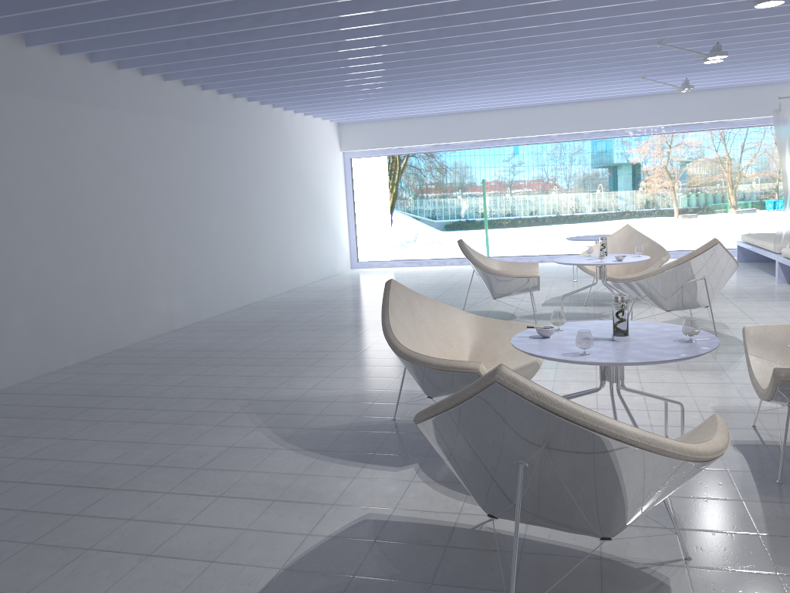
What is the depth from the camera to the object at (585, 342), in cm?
261.1
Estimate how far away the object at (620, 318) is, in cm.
281.5
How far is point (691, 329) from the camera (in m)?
2.685
